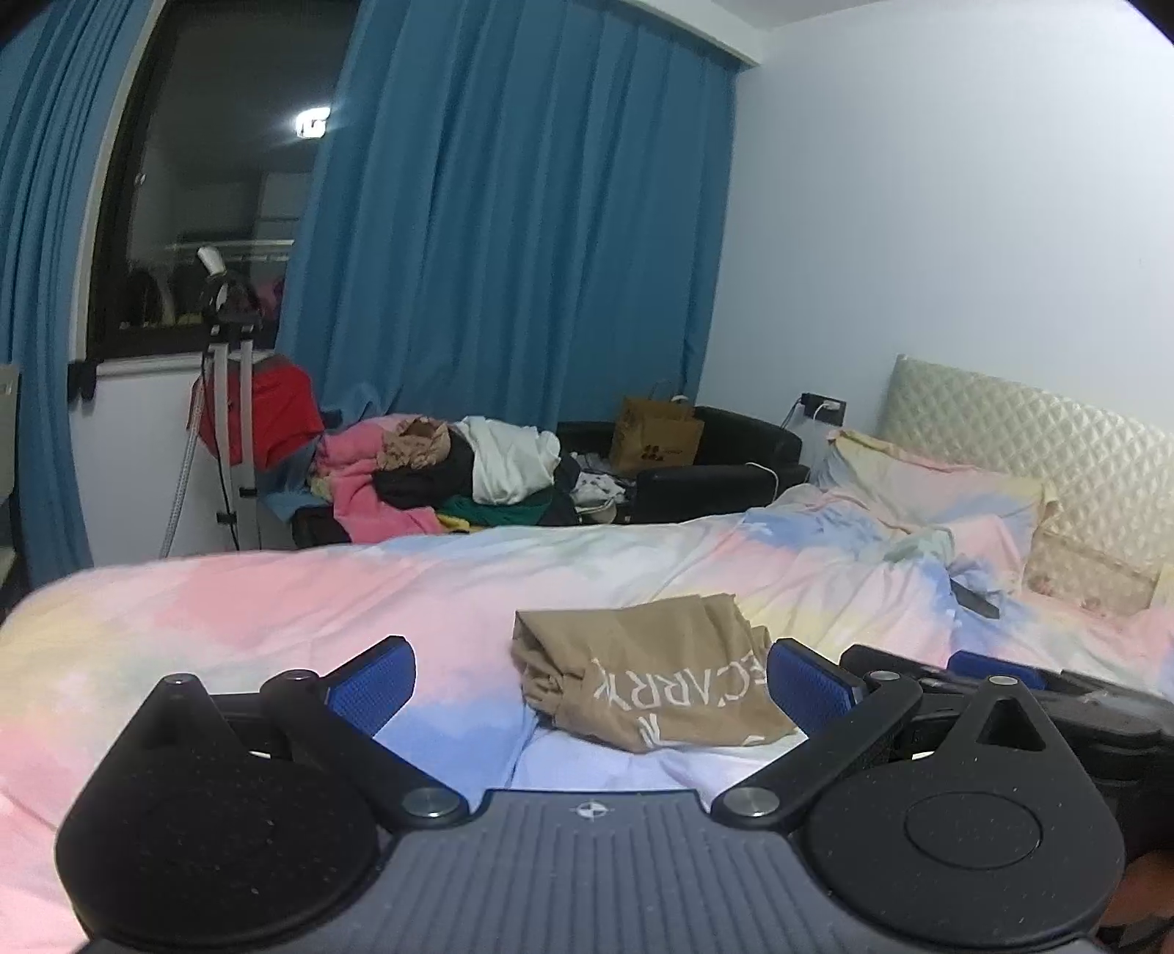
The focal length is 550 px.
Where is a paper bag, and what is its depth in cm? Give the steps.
Position in the image: (657, 437)
Endpoints: (614, 435), (699, 442)
Span in the image = sqrt((699 - 614)^2 + (442 - 435)^2) = 85 px
Actual span ≈ 30.7 cm
Depth = focal length * actual span / span in the image = 550 * 30.7 / 85 = 198.6 cm
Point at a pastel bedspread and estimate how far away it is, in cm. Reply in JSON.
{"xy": [257, 610], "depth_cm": 52.2}
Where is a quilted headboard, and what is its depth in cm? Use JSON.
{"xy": [1028, 456], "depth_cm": 107.0}
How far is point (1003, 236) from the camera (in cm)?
111.3
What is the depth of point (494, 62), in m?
1.42
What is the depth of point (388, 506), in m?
1.36
